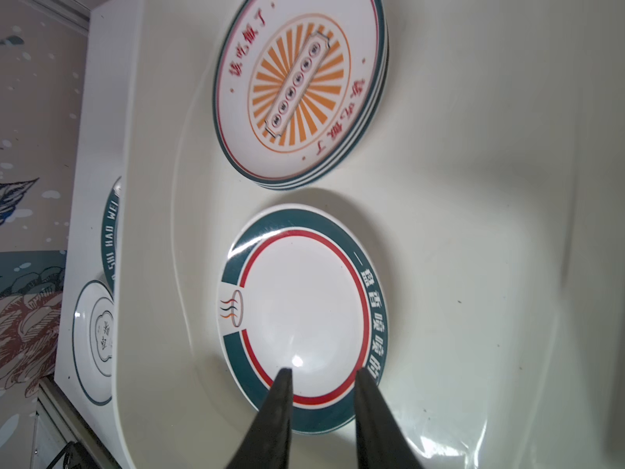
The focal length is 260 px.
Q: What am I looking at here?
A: It's a view from above into a pale tub holding a stack of patterned plates and another plate with a green rim, with two dark gripper fingers reaching in and more plates visible outside on the left.
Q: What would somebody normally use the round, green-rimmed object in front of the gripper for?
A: It looks like a plate, which is normally used for serving or eating food.
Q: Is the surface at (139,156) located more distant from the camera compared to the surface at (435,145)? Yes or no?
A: Yes.
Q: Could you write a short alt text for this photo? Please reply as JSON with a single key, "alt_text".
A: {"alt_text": "Decorated round plates inside a pale plastic tub, seen from above with dark gripper fingers at the bottom edge"}
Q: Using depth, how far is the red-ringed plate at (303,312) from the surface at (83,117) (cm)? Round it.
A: 60
